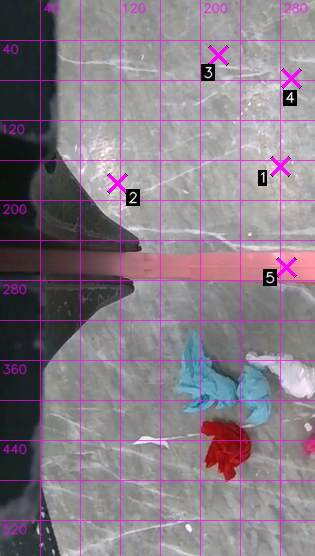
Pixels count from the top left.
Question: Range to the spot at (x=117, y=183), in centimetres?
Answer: 36.0 cm

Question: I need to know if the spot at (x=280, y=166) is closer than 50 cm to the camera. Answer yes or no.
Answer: yes

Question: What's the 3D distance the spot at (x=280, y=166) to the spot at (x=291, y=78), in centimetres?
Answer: 6.6 cm

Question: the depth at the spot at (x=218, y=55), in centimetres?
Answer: 33.1 cm

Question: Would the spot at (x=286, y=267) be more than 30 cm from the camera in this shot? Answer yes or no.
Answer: no

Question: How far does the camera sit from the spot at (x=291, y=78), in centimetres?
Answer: 31.9 cm

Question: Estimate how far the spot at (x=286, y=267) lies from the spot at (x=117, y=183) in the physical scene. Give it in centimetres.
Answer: 25.0 cm

